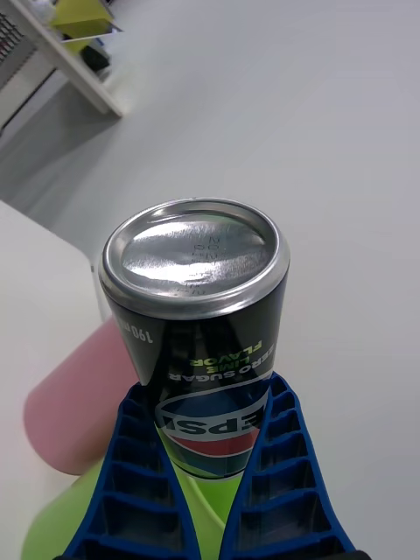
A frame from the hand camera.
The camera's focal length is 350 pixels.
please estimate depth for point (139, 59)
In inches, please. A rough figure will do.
About 62 in
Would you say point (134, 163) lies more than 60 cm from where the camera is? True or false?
True
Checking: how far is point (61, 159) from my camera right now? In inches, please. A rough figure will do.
About 60 in
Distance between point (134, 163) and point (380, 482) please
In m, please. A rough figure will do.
About 1.05 m
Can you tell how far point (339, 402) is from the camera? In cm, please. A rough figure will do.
About 45 cm
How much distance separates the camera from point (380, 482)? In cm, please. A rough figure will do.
About 39 cm
